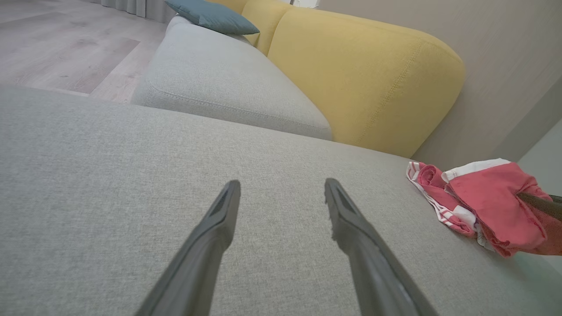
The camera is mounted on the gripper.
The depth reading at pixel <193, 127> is 31.3 cm.
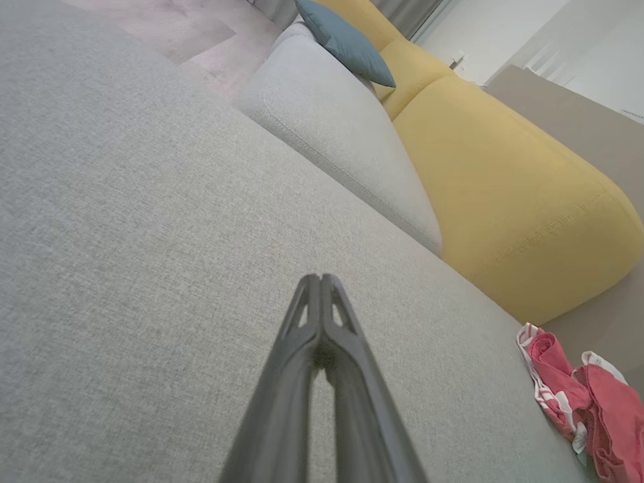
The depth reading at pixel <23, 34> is 24.6 cm.
